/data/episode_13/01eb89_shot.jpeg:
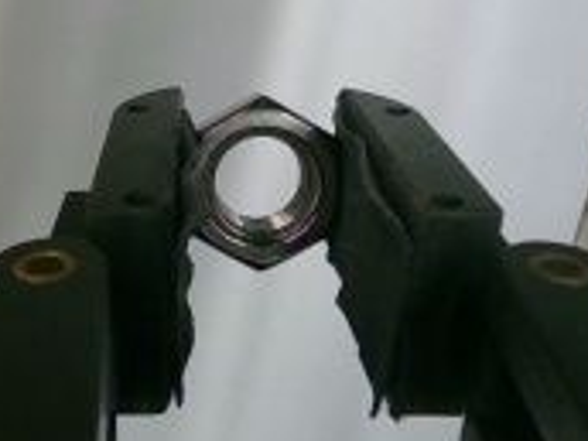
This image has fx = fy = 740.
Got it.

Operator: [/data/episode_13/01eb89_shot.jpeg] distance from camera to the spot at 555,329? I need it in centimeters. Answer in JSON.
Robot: {"answer_cm": 7.0}
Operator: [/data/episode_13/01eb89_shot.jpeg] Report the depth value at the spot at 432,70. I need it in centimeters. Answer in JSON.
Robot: {"answer_cm": 31.1}
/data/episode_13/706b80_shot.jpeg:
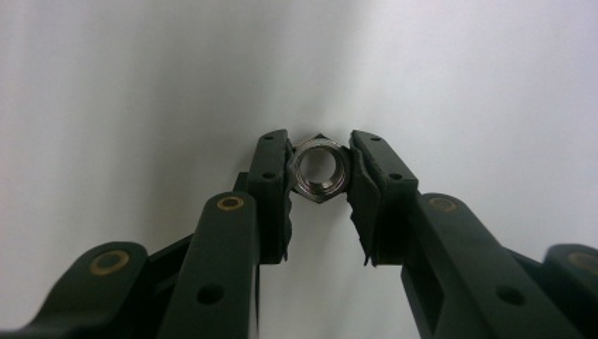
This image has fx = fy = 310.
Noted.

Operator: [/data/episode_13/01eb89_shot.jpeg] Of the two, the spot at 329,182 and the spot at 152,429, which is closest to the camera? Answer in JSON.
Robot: {"answer": "spot at 329,182"}
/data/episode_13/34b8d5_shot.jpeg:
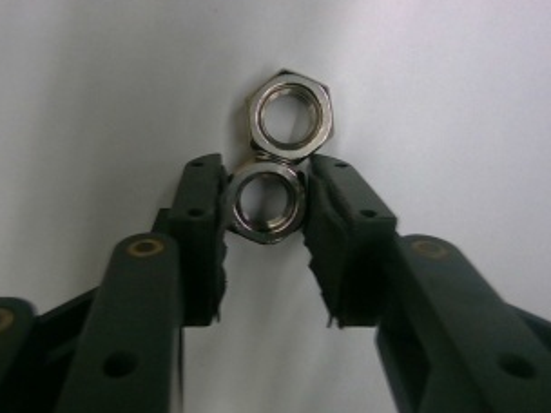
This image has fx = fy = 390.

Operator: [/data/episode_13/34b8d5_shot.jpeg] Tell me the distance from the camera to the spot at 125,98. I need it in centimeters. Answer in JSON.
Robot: {"answer_cm": 10.3}
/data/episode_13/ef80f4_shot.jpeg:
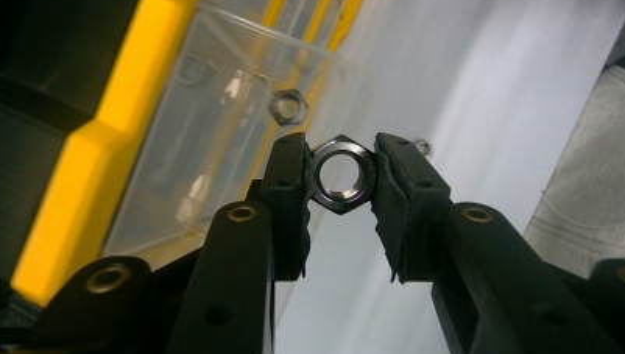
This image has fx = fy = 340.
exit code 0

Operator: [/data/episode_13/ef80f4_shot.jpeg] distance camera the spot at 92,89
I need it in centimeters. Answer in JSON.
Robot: {"answer_cm": 12.8}
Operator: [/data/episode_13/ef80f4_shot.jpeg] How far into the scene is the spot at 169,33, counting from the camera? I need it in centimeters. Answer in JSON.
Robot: {"answer_cm": 12.6}
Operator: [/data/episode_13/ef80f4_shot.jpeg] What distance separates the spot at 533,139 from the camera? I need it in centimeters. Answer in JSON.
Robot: {"answer_cm": 38.9}
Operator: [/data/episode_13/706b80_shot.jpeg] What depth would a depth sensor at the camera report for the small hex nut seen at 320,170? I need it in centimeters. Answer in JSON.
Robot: {"answer_cm": 10.8}
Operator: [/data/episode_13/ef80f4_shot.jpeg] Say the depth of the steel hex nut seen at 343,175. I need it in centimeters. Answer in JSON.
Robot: {"answer_cm": 42.0}
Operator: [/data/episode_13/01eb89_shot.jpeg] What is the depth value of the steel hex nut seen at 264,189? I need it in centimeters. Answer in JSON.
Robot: {"answer_cm": 31.5}
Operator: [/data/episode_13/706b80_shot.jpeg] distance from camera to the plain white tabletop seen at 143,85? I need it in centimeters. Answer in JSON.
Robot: {"answer_cm": 10.9}
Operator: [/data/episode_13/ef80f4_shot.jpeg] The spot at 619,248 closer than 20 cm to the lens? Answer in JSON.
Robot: {"answer": false}
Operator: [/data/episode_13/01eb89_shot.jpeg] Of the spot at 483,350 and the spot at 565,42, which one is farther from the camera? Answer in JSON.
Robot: {"answer": "spot at 565,42"}
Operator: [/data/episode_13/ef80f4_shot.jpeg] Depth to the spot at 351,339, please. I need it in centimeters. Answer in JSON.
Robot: {"answer_cm": 42.0}
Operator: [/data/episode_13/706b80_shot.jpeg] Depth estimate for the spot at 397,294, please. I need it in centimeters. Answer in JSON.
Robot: {"answer_cm": 12.3}
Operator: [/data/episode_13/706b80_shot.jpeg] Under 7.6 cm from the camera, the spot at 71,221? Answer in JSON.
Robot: {"answer": false}
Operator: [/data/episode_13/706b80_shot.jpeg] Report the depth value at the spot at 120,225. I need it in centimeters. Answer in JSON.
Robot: {"answer_cm": 11.7}
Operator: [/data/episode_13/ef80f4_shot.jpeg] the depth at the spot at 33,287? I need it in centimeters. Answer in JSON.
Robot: {"answer_cm": 12.3}
